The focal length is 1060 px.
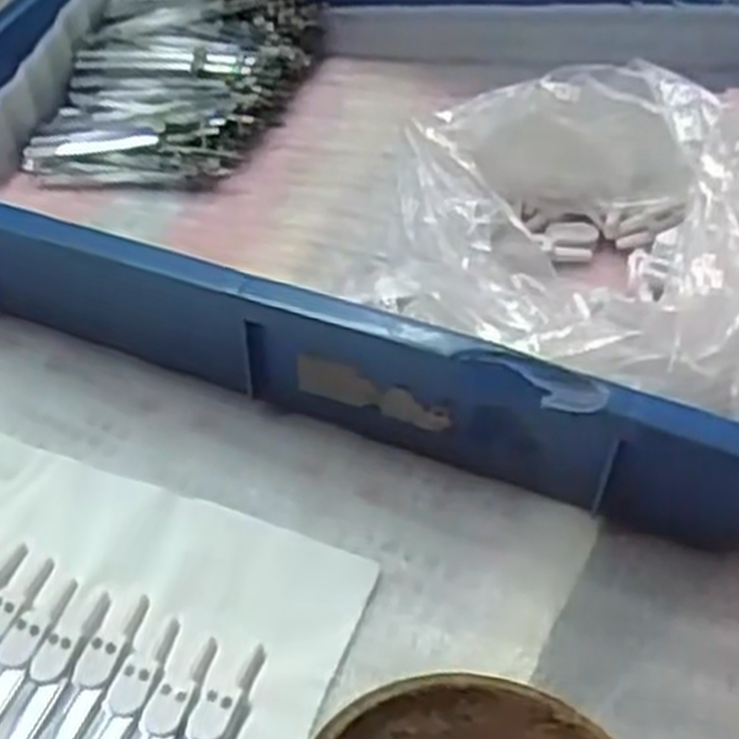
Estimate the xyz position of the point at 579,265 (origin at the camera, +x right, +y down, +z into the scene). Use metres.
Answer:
(0.096, -0.048, 0.516)

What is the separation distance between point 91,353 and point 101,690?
17.4cm

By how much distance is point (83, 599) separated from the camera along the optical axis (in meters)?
0.39

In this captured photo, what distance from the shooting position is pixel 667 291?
18.24 inches

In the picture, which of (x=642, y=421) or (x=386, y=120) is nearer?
(x=642, y=421)

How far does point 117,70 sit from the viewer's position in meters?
0.60

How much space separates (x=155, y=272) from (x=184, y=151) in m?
0.17

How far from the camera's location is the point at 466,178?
17.88 inches

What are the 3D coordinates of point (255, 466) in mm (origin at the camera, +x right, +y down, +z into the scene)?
(-48, 40, 437)

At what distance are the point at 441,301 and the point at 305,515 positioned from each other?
10.2 cm

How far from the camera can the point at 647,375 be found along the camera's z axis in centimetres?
37.9

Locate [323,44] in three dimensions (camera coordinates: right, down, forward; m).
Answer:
(-0.028, -0.186, 0.627)

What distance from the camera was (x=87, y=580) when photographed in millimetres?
396

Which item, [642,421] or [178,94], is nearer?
[642,421]

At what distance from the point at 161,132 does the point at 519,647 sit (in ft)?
1.11

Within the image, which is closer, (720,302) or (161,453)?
(720,302)

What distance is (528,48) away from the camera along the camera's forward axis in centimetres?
59.3

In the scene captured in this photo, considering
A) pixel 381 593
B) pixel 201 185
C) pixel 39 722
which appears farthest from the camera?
pixel 201 185

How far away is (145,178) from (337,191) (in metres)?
0.10

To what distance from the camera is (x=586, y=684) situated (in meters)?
0.37

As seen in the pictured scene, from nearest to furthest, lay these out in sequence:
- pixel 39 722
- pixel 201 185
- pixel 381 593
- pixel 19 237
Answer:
pixel 39 722 → pixel 381 593 → pixel 19 237 → pixel 201 185

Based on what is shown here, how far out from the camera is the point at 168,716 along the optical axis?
35.7cm

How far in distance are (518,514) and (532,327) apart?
7.5 cm
